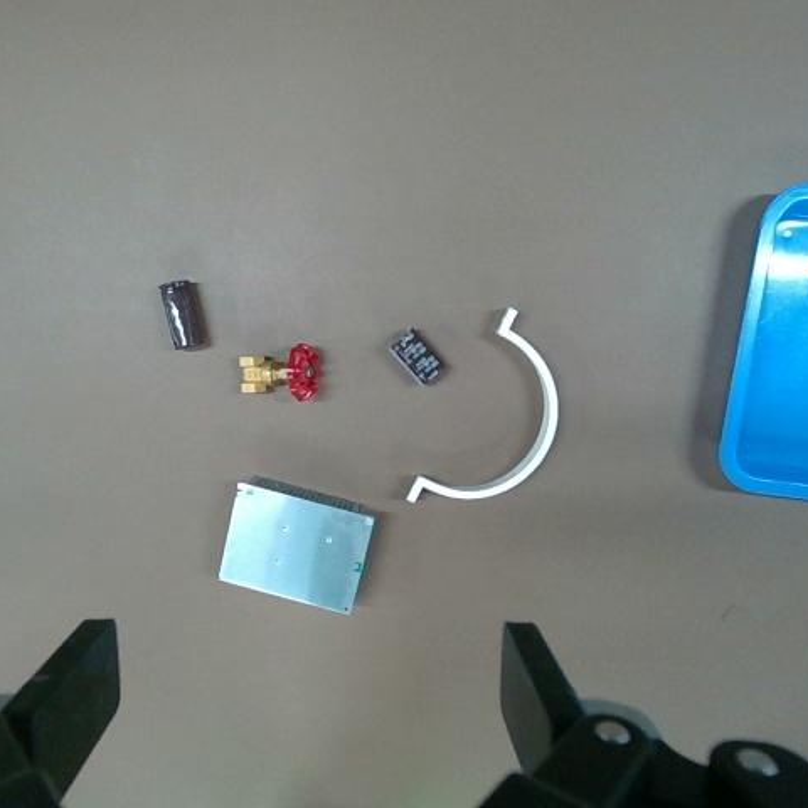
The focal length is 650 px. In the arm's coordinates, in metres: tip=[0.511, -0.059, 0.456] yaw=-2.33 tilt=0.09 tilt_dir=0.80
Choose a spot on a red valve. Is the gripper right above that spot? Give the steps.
Red valve: at (302, 366)
Going straight down, the gripper lands at: (384, 434)
Gap right in the picture ≈ -0.071 m
Gap up in the picture ≈ 0.066 m
Picture right, in the arm's axes = (cos(yaw), sin(yaw)) = (cos(-2.33), sin(-2.33)) = (-0.688, -0.725)
Picture up, in the arm's axes = (-sin(yaw), cos(yaw)) = (0.725, -0.688)
Move = gap right * picture right + gap up * picture up = -0.071 * (-0.688, -0.725) + 0.066 * (0.725, -0.688) = (0.097, 0.006) m
New position = tip + move = (0.511, -0.059) + (0.097, 0.006) = (0.608, -0.053) m
Length of the move = sqrt(0.097^2 + 0.006^2) = 0.097 m
Lined up (within 0.02 m)? 0.097 >= 0.02, so no
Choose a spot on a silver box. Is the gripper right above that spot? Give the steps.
Silver box: at (298, 542)
Going straight down, the gripper lands at: (384, 434)
Gap right in the picture ≈ -0.080 m
Gap up in the picture ≈ -0.098 m
Picture right, in the arm's axes = (cos(yaw), sin(yaw)) = (cos(-2.33), sin(-2.33)) = (-0.688, -0.725)
Picture up, in the arm's axes = (-sin(yaw), cos(yaw)) = (0.725, -0.688)
Move = gap right * picture right + gap up * picture up = -0.080 * (-0.688, -0.725) + (-0.098) * (0.725, -0.688) = (-0.016, 0.125) m
New position = tip + move = (0.511, -0.059) + (-0.016, 0.125) = (0.495, 0.066) m
Length of the move = sqrt((-0.016)^2 + 0.125^2) = 0.126 m
Lined up (within 0.02 m)? 0.126 >= 0.02, so no
